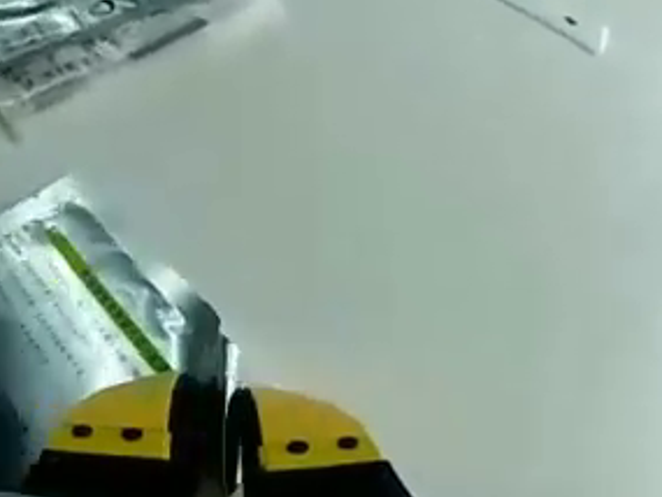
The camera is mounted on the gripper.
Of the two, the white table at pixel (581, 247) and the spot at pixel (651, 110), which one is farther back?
the spot at pixel (651, 110)
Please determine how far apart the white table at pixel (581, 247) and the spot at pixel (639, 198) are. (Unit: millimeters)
57 millimeters
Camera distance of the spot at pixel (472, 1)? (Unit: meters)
0.276 meters
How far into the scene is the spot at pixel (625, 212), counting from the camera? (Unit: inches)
7.8 inches
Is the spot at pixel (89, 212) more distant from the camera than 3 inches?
yes
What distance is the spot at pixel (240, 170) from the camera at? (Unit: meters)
0.172 meters
